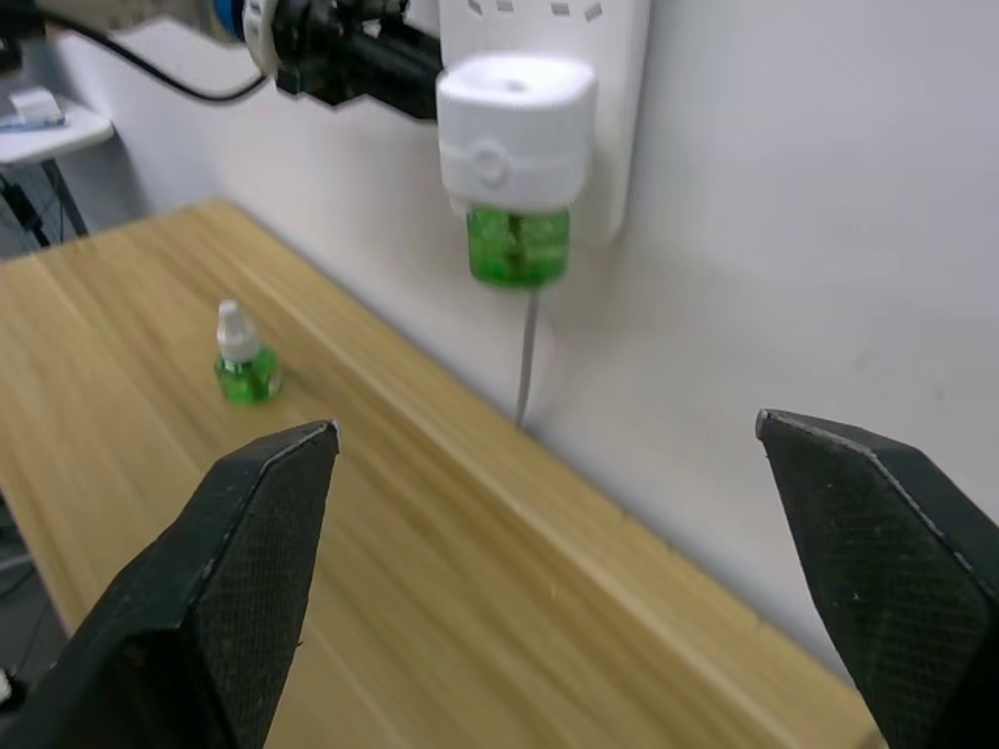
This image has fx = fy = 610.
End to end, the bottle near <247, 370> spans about 7 centimetres.
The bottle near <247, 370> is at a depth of 49 centimetres.
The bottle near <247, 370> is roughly 4 centimetres across.
